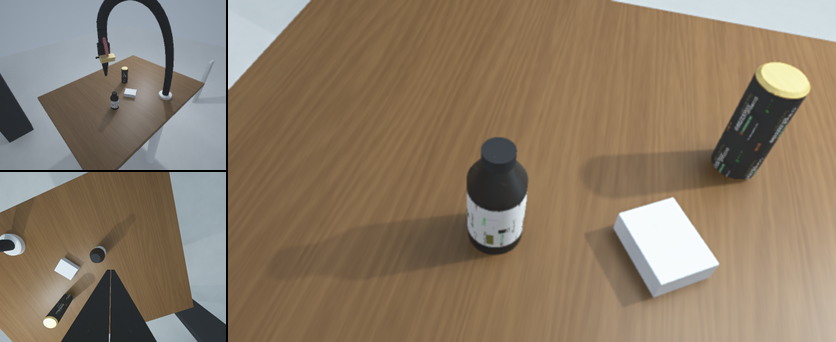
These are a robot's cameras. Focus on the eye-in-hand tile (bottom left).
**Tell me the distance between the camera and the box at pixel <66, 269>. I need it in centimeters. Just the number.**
37.2

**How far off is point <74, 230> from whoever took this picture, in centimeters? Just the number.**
36.1

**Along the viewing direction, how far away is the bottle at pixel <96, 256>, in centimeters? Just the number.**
26.4

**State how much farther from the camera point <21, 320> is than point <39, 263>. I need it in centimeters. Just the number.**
7.4

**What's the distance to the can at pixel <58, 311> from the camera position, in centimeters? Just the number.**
33.0

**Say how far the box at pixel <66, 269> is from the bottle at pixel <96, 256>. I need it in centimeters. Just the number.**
19.4

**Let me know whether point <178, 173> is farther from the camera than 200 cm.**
no

